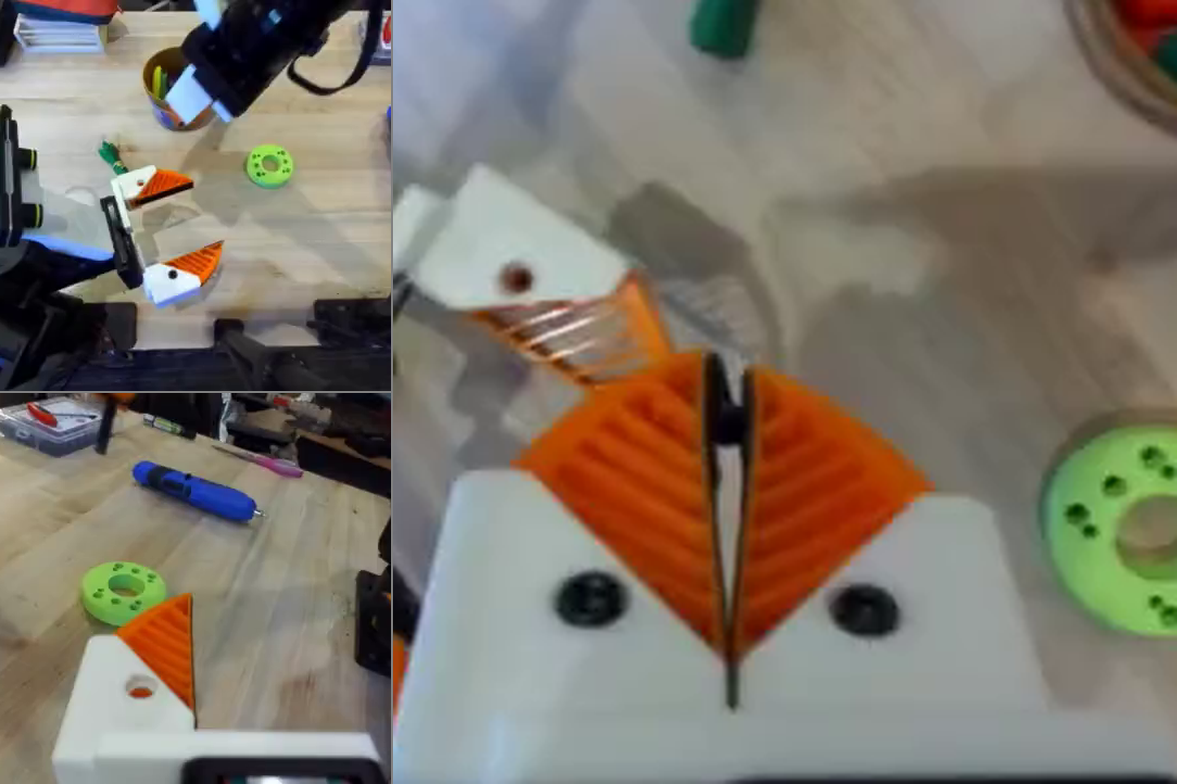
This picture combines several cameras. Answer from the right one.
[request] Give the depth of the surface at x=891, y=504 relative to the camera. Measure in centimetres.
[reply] The z-distance from the camera to the surface at x=891, y=504 is 16.8 cm.
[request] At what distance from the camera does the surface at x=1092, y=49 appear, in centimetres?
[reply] Looking through the camera, the surface at x=1092, y=49 is about 37.5 cm away.
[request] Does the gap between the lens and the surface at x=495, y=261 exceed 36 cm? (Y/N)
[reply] N.
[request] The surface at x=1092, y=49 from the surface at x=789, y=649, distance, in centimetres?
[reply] A string stretched from the surface at x=1092, y=49 to the surface at x=789, y=649 would measure 31.3 cm.
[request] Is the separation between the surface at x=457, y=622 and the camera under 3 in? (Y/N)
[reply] N.
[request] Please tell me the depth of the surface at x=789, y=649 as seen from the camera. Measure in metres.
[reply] The estimated depth of the surface at x=789, y=649 from the camera is 0.136 m.
